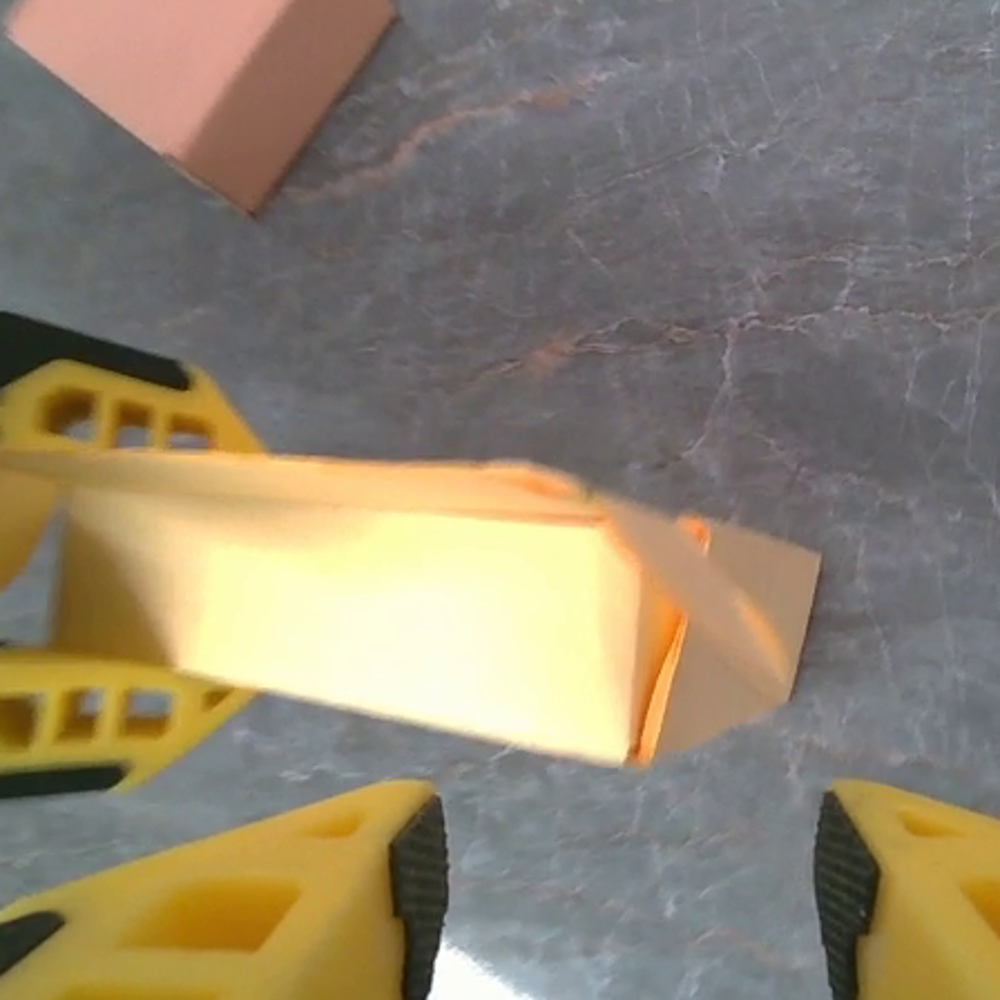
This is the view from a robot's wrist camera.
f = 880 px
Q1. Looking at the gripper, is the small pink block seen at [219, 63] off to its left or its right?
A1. Left

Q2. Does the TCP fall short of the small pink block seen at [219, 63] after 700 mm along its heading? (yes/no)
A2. No

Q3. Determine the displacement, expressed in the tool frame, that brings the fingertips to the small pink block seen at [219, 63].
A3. Left: 150 mm, up: 75 mm and forward: 286 mm

